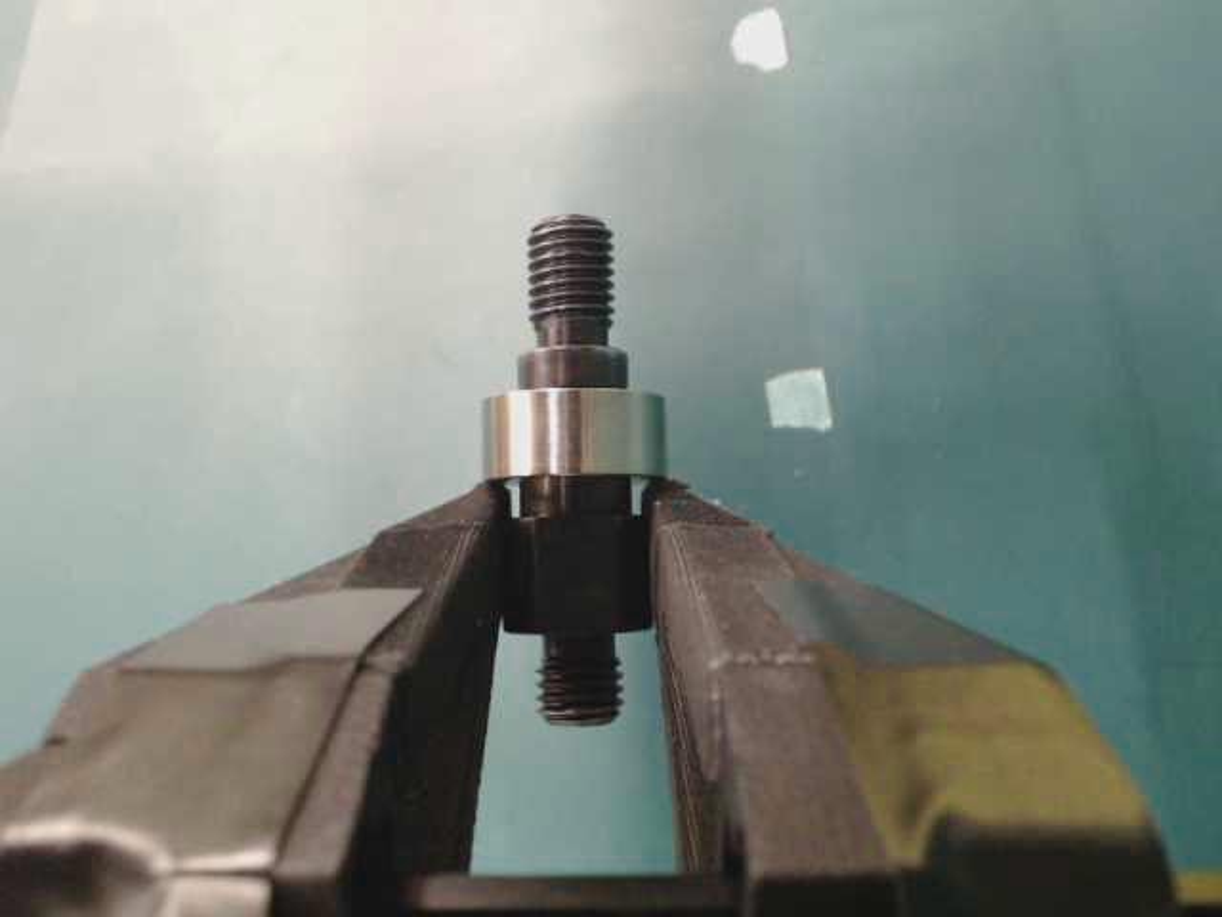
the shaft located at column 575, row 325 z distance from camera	16.2 centimeters
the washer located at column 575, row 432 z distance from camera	15.7 centimeters
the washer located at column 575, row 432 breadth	1.1 centimeters
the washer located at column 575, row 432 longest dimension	2.3 centimeters
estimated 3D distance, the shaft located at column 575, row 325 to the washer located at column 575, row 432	1.5 centimeters
